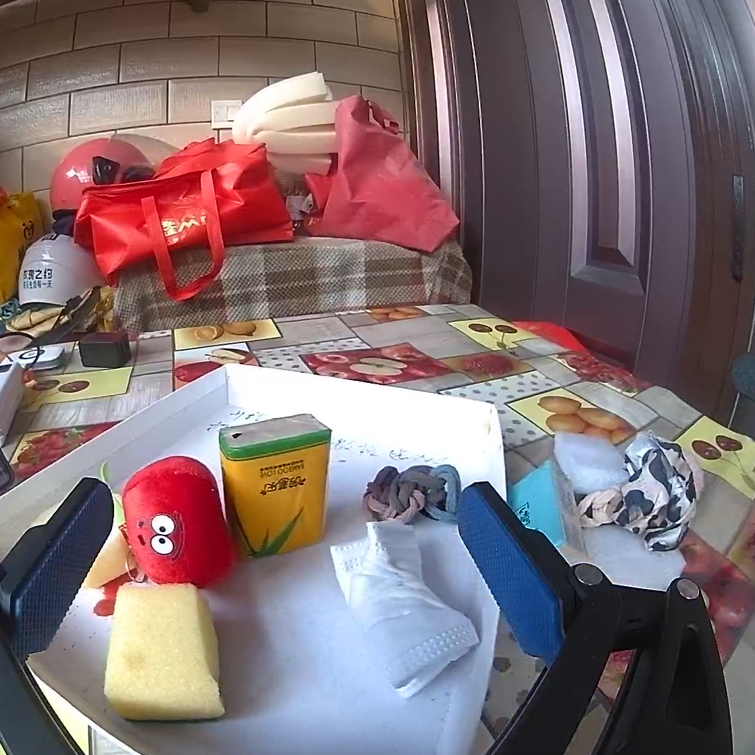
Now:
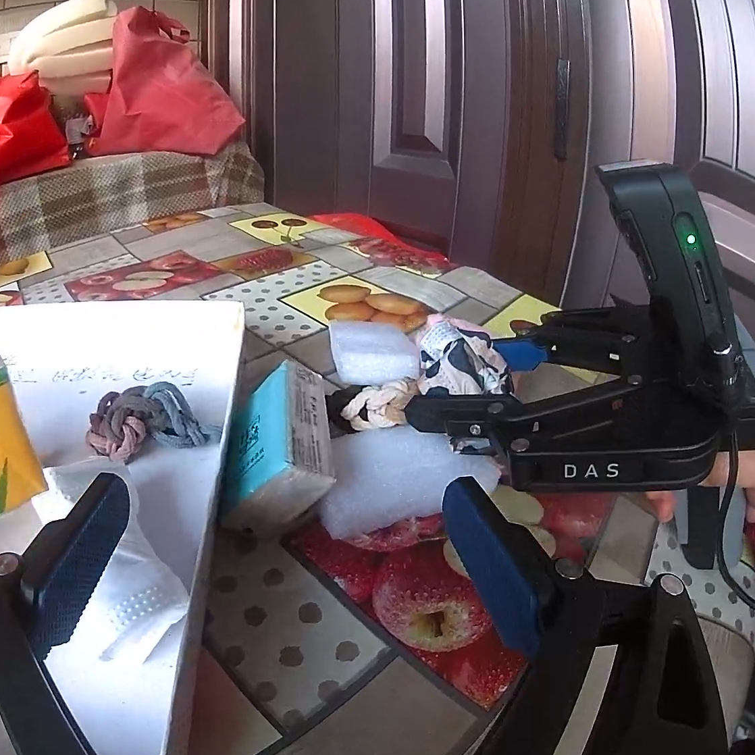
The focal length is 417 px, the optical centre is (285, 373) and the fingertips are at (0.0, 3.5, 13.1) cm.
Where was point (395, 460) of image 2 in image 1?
[610, 550]
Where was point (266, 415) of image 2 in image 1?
[535, 503]
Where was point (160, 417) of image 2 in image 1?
[436, 494]
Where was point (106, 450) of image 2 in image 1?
[384, 515]
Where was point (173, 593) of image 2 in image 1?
[472, 635]
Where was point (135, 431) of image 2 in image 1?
[418, 503]
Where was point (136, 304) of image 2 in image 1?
[387, 390]
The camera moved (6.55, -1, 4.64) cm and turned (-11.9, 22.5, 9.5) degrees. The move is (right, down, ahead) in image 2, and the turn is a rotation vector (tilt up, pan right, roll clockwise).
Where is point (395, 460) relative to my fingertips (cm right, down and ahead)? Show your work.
Same point in image 1: (610, 550)
Lens distortion: too large to triangulate
Estimated depth ~ 19.0 cm
Right of the camera ~ 5.2 cm
Down from the camera ~ 4.1 cm
Offset = (right, down, depth) - fingertips = (5.2, 4.1, 19.0) - (0.0, 3.5, 13.1) = (5.2, 0.6, 5.9) cm
Between the fingers? no
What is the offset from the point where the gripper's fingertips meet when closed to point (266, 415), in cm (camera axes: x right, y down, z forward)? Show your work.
Same point in image 1: (535, 503)
Lens distortion: too large to triangulate
Estimated depth ~ 18.5 cm
Right of the camera = (x - centre x) * depth / focal length = (266 - 285) * 18.5 / 417 = -0.8 cm
Down from the camera = (y - centre y) * depth / focal length = (415 - 373) * 18.5 / 417 = 1.9 cm
Offset = (right, down, depth) - fingertips = (-0.8, 1.9, 18.5) - (0.0, 3.5, 13.1) = (-0.8, -1.6, 5.4) cm
Between the fingers? no
